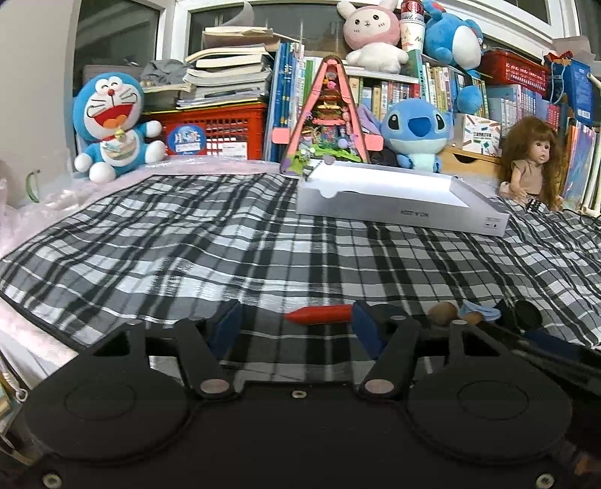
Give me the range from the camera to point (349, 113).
About 0.504 m
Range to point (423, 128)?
About 0.483 m
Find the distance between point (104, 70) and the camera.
About 0.484 m
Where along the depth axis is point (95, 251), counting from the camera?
About 0.235 m
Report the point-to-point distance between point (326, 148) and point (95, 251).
About 0.449 m
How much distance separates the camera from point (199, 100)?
About 0.562 m
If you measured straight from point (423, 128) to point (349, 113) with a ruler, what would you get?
About 0.151 m
